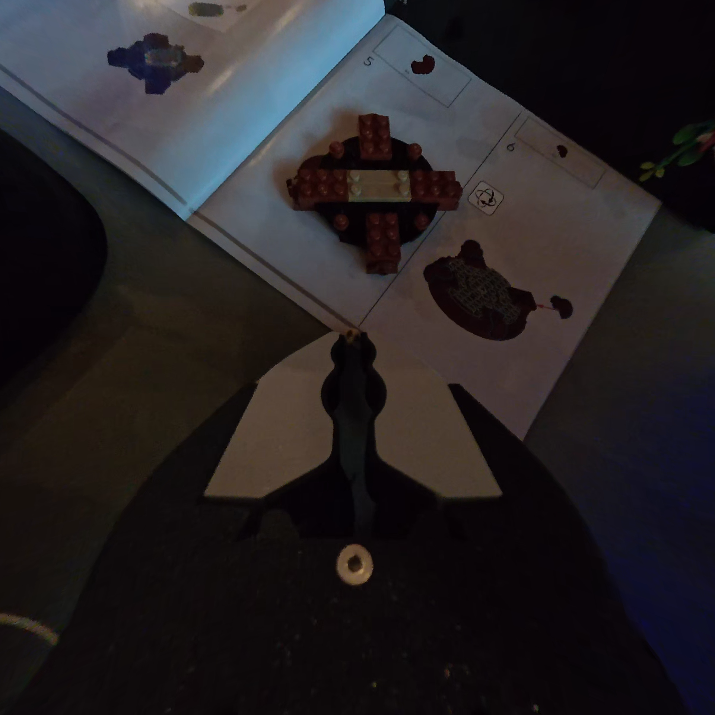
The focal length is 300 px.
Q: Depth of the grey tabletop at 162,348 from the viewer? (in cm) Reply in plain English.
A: 14.0 cm from the camera.
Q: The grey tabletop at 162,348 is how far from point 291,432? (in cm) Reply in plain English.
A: It comes to 9.9 cm.
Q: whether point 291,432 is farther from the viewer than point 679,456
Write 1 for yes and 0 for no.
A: 0
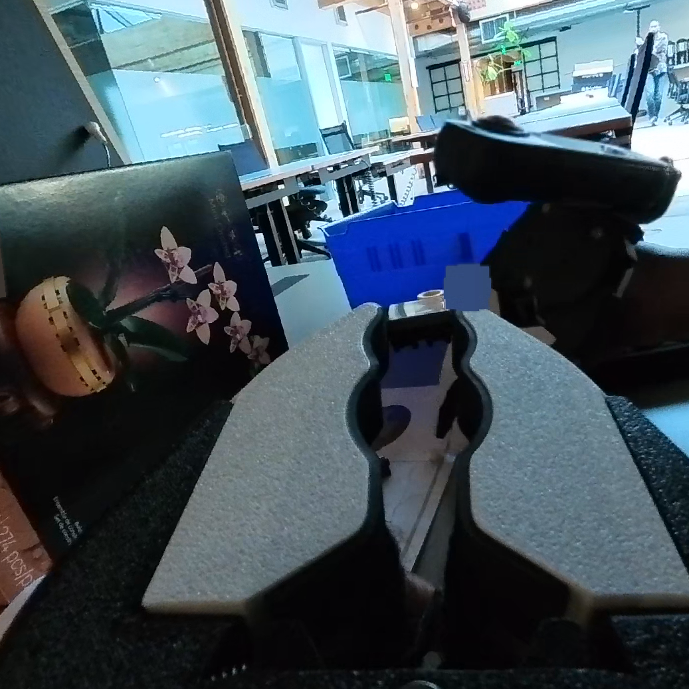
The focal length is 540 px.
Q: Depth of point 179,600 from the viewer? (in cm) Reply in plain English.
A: 6.8 cm from the camera.
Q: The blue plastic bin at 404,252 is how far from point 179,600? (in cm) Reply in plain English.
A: It comes to 46.0 cm.
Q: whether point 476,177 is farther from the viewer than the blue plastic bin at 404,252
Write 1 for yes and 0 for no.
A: 0
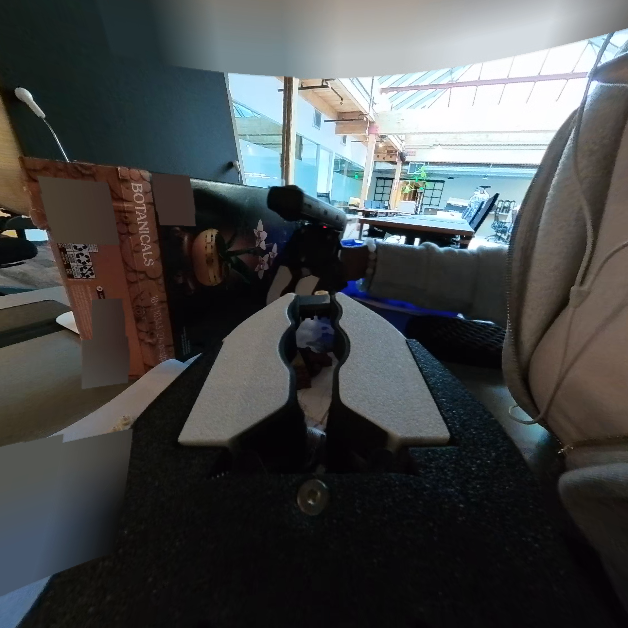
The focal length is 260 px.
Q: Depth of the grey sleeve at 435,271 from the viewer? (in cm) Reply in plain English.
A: 34.7 cm from the camera.
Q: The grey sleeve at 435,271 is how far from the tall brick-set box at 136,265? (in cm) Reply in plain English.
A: It comes to 33.4 cm.
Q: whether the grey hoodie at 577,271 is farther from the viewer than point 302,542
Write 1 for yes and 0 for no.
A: 1
